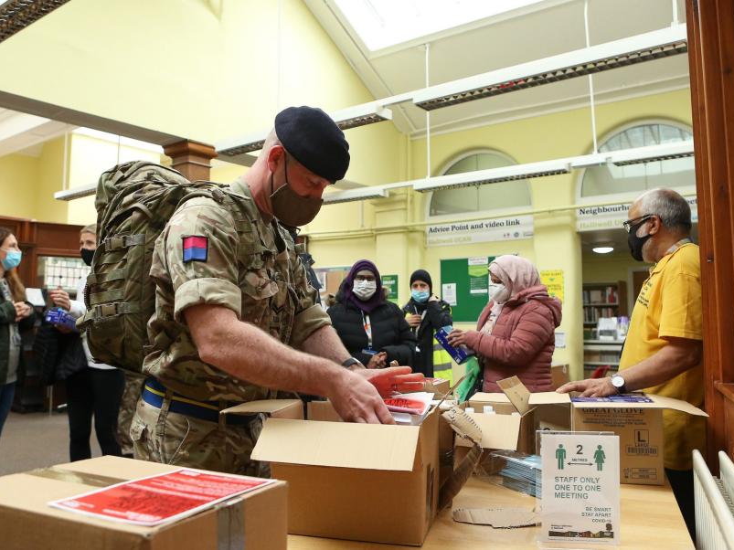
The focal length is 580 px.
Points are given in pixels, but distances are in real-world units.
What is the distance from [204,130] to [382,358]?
2.82 metres

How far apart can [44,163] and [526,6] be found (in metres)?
7.29

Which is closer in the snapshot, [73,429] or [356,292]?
[73,429]

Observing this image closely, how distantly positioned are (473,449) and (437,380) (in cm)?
46

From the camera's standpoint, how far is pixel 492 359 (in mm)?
2733

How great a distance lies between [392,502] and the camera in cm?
92

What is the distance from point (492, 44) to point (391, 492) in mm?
6470

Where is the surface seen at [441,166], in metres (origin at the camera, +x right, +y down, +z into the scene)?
(1.05, -1.52, 8.14)

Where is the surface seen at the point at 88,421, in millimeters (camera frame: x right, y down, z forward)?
(-1430, 752, 2922)

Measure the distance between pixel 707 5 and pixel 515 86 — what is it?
2210 millimetres

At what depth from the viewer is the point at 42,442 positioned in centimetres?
484

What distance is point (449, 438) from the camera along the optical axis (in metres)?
1.24

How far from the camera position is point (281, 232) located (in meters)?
1.48

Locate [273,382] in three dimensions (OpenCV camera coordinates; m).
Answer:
(-0.17, 0.20, 1.06)

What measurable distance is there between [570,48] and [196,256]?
250 inches

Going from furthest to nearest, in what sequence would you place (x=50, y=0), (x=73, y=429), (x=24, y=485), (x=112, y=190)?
(x=73, y=429) → (x=50, y=0) → (x=112, y=190) → (x=24, y=485)

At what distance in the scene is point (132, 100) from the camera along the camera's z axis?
440 centimetres

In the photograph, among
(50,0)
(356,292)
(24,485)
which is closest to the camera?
(24,485)

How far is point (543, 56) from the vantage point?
6479mm

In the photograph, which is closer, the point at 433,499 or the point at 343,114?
the point at 433,499

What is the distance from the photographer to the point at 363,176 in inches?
289

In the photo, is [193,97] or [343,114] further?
[193,97]

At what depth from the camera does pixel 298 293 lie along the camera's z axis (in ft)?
4.98
